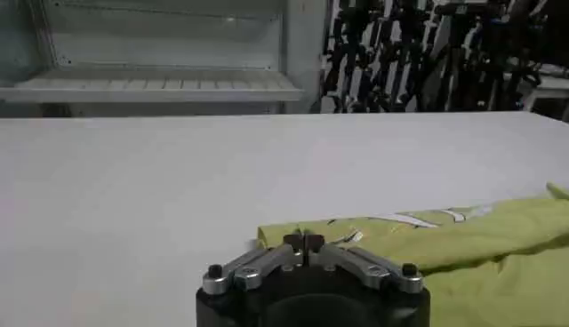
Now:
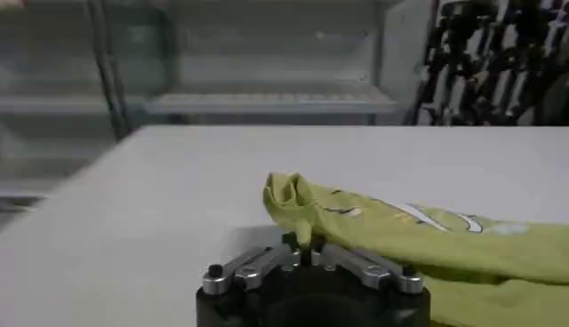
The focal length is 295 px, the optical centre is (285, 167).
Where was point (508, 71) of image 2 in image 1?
[396, 63]
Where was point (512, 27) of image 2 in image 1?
[397, 23]
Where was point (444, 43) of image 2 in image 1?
[343, 35]
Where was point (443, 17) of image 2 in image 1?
[340, 9]
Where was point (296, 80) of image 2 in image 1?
[200, 66]
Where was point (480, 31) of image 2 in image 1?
[371, 25]
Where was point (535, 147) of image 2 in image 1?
[415, 131]
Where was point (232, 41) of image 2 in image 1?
[121, 19]
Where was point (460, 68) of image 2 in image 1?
[357, 59]
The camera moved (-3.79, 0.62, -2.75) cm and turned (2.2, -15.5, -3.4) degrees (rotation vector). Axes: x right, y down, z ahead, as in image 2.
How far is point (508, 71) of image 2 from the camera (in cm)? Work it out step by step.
Same point in image 1: (396, 63)
Lens distortion: small
With the camera's turn undone = (396, 63) rotated by (-2.2, 15.5, 3.4) degrees = (505, 70)
Disparity in x = 505 - 508 = -3 px, too small to triangulate
Depth by eye: about 115.3 cm
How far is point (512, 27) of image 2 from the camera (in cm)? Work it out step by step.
Same point in image 1: (397, 23)
Lens distortion: small
With the camera's turn undone = (397, 23) rotated by (-2.2, 15.5, 3.4) degrees = (508, 25)
Disparity in x = 508 - 512 = -4 px, too small to triangulate
Depth by eye: about 113.7 cm
